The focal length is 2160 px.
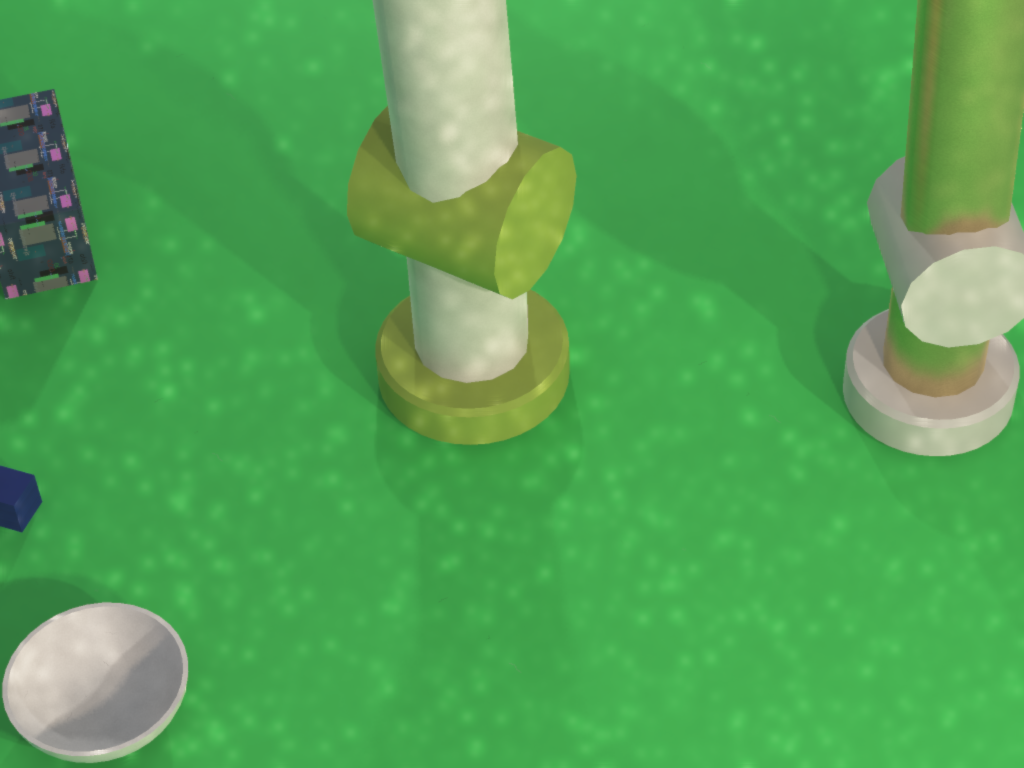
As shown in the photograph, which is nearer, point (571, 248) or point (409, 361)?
point (409, 361)

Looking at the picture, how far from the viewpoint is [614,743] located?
1.27 meters

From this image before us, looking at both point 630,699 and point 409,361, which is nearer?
point 630,699

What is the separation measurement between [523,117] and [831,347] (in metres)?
0.32

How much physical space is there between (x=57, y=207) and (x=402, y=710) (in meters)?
0.45

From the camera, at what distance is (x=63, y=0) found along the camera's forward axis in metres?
1.76

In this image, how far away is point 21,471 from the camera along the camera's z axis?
1386 millimetres

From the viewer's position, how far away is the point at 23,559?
1.37 m

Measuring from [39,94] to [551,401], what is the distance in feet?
1.49

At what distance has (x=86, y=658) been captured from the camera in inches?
51.54

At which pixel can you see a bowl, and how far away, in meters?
[96, 682], 1.302 meters

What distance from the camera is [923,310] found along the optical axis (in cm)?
131.2

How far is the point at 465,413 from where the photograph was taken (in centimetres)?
140.1

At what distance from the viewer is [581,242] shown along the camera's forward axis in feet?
5.09

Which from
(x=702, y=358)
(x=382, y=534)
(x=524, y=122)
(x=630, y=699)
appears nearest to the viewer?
(x=630, y=699)

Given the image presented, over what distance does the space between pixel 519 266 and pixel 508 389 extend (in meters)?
0.11

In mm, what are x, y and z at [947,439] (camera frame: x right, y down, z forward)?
(280, 36, 1390)

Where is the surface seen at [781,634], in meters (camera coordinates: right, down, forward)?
(0.164, 0.152, 1.315)
